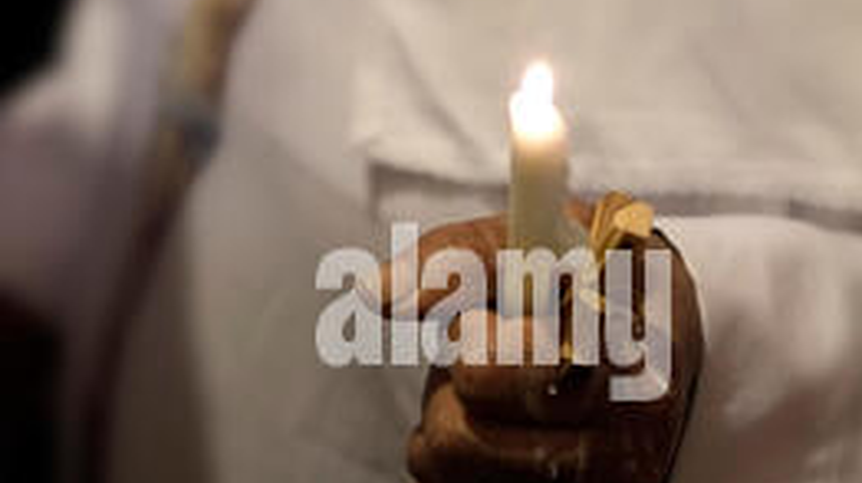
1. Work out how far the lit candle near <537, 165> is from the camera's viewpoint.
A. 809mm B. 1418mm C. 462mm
A.
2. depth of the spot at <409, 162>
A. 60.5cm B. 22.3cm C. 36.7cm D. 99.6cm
D.
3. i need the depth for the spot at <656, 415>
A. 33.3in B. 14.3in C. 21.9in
A.
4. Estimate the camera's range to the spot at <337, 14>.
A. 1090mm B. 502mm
A.
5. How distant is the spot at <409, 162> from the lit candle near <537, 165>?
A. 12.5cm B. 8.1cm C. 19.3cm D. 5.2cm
C.
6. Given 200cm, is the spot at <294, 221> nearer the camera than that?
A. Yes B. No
A.
